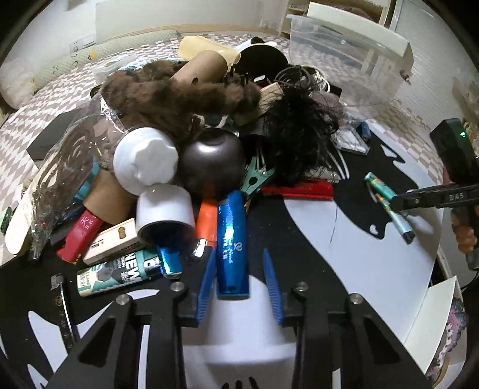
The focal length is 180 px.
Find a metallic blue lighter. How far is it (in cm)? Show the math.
Pixel: (232, 239)
Opposite edges: (217, 246), (246, 244)
Span in pixels = √((246 - 217)² + (246 - 244)²) = 29 px
True span ≈ 2.1 cm
Distance from the camera = focal length × true span / span in pixels = 180 × 2.1 / 29 = 13.0 cm
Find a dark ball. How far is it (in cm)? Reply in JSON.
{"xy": [211, 161], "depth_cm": 13.4}
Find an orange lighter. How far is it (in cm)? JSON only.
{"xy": [206, 221], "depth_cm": 14.0}
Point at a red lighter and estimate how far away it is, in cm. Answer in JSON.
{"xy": [82, 233], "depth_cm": 10.3}
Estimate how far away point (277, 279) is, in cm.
8.4
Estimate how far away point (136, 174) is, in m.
0.101
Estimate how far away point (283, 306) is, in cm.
6.9
